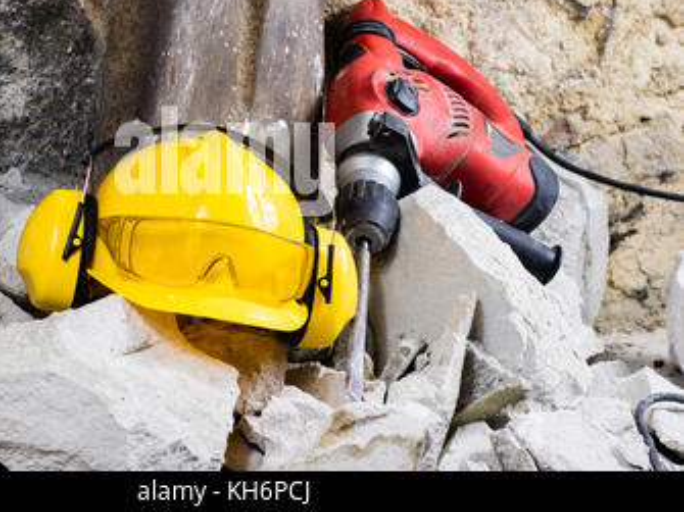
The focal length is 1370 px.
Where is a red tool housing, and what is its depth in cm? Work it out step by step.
Pixel: (442, 115)
Edge pixels: (348, 27), (548, 213)
Size in pixels = sqrt((548 - 348)**2 + (213 - 27)**2) = 273 px
Actual size ~ 31.6 cm
Distance = focal length * actual size / size in pixels = 1370 * 31.6 / 273 = 158.6 cm
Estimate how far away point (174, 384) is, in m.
1.136
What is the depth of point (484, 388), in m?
1.239
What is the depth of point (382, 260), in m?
1.398
